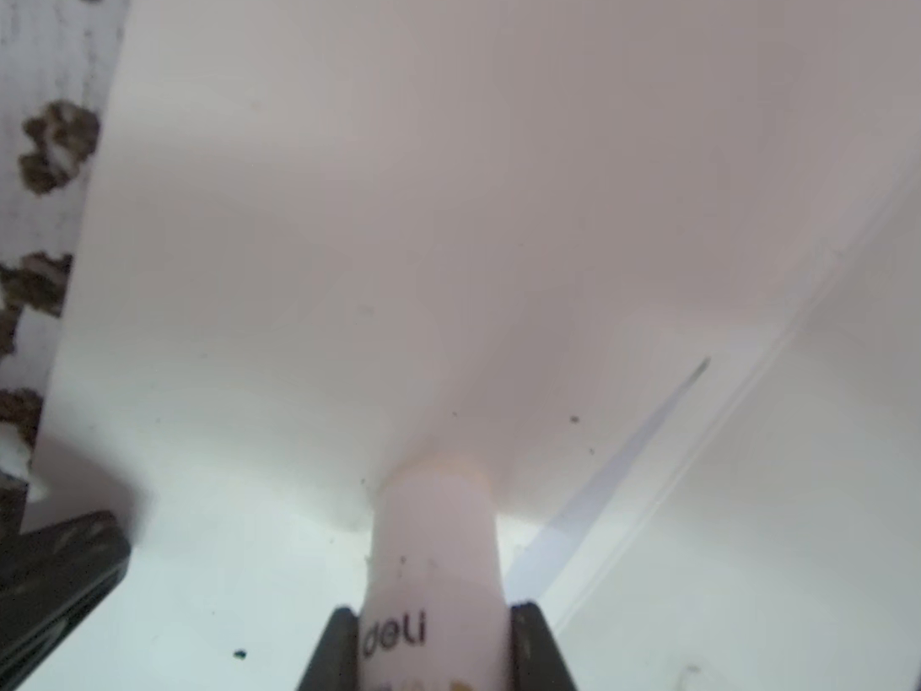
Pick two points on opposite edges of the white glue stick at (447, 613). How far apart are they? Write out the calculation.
True span ~ 2.2 cm
Opposite edges: (361, 613), (508, 613)
Span in the image = 508 - 361 = 147 px
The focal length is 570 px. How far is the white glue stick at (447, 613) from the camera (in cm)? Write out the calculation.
Depth = focal length * true span / span in the image = 570 * 2.2 / 147 = 8.5 cm
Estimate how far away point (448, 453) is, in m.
0.103
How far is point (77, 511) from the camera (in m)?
0.107
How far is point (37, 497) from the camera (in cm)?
10.5
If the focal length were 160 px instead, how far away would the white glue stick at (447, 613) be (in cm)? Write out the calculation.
Depth = focal length * true span / span in the image = 160 * 2.2 / 147 = 2.4 cm
